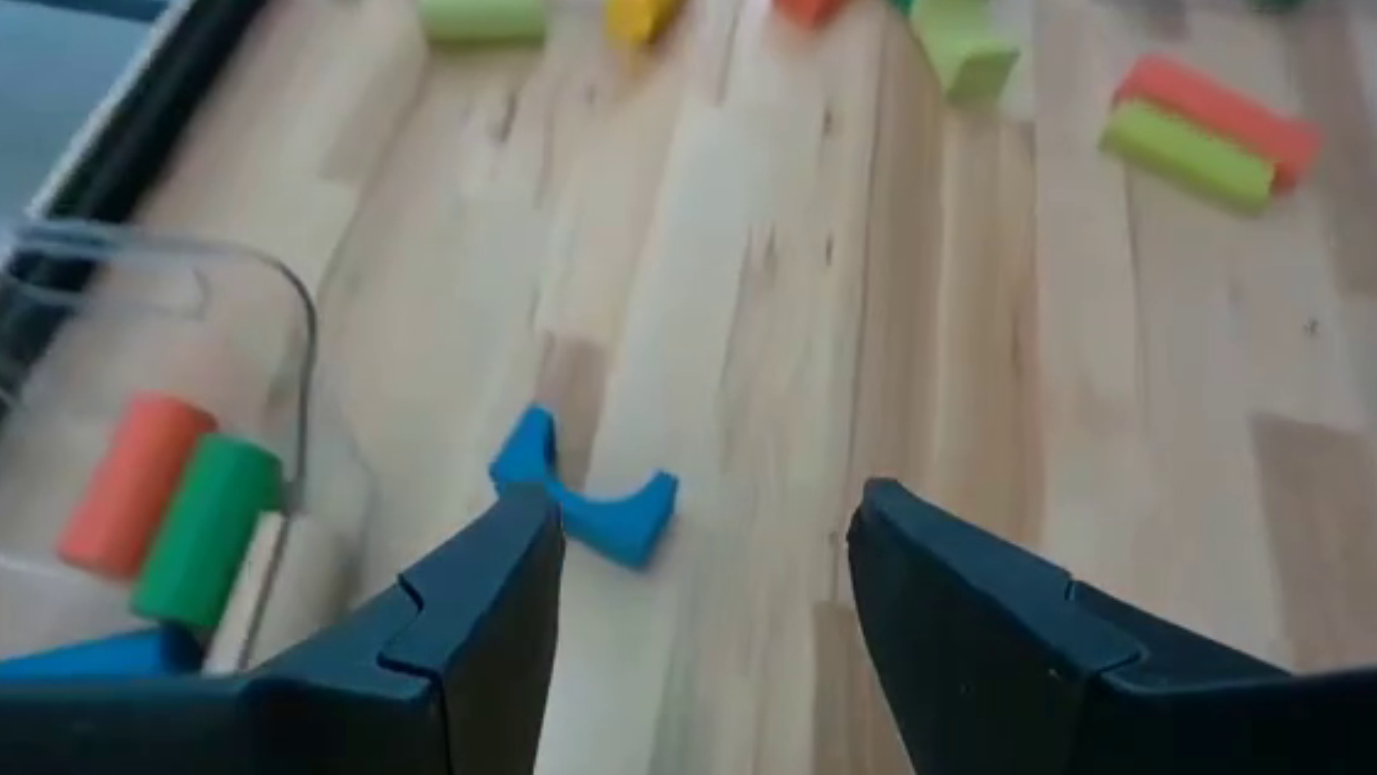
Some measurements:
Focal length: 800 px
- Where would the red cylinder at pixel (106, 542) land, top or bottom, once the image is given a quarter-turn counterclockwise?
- Bottom.
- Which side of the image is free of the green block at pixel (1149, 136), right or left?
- Left.
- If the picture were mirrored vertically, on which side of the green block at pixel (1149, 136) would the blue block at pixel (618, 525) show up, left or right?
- Left.
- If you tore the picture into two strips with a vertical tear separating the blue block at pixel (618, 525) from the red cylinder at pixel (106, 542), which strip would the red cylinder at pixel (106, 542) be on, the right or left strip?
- Left.
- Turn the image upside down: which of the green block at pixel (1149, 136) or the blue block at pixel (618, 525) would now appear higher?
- The blue block.
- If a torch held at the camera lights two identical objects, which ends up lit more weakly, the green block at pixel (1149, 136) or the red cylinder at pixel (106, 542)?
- The green block.
